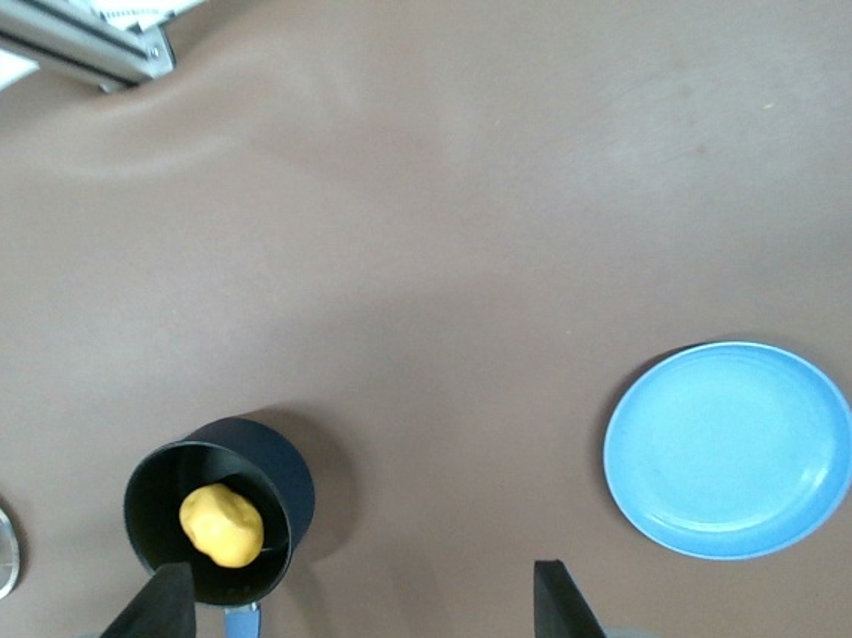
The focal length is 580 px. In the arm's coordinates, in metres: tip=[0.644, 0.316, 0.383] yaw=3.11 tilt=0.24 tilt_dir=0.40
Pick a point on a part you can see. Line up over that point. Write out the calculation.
Part you can see: pixel (730, 449)
Going straight down, the gripper lands at: (474, 337)
Gap right in the picture ≈ 0.225 m
Gap up in the picture ≈ -0.092 m
Picture right, in the arm's axes = (cos(yaw), sin(yaw)) = (cos(3.11), sin(3.11)) = (-1.000, 0.032)
Picture up, in the arm's axes = (-sin(yaw), cos(yaw)) = (-0.032, -1.000)
Move = gap right * picture right + gap up * picture up = 0.225 * (-1.000, 0.032) + (-0.092) * (-0.032, -1.000) = (-0.222, 0.099) m
New position = tip + move = (0.644, 0.316) + (-0.222, 0.099) = (0.422, 0.415) m
Length of the move = sqrt((-0.222)^2 + 0.099^2) = 0.243 m
Lined up to begin with (within 0.02 m)? 0.243 >= 0.02, so no
